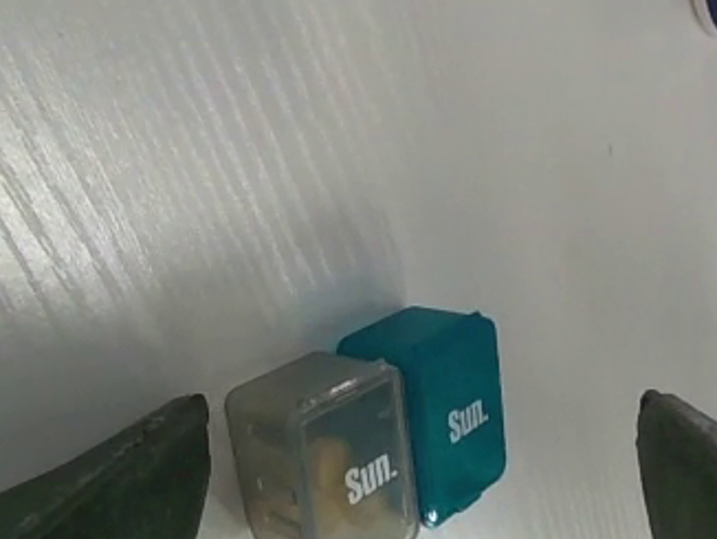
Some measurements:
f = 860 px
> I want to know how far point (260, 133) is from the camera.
Roughly 6.3 inches from the viewpoint.
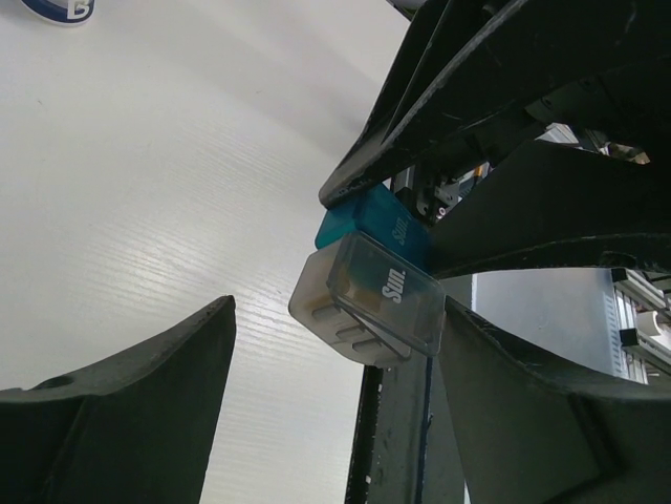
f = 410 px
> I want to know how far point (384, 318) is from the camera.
Roughly 4.8 inches from the viewpoint.
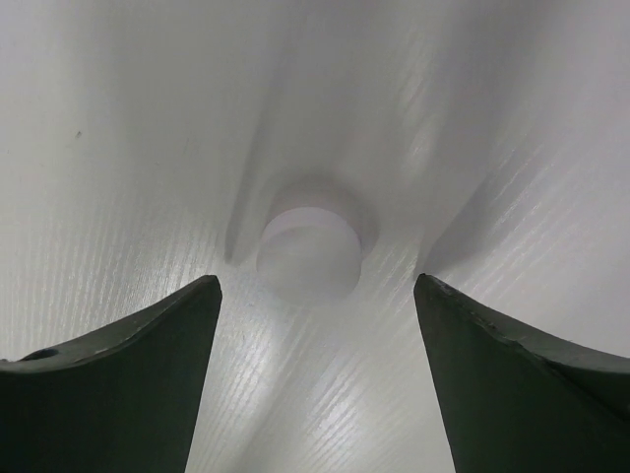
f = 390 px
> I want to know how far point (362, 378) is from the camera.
Roughly 7.5 inches from the viewpoint.
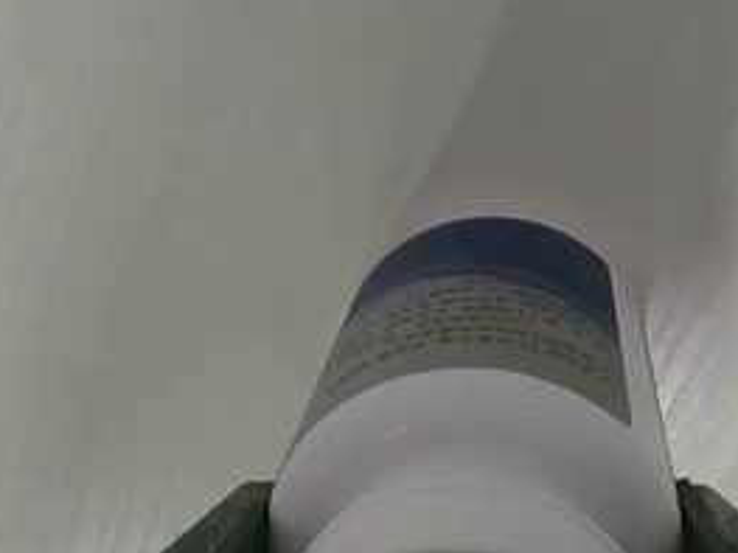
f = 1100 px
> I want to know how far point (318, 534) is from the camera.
Roughly 4.4 inches from the viewpoint.
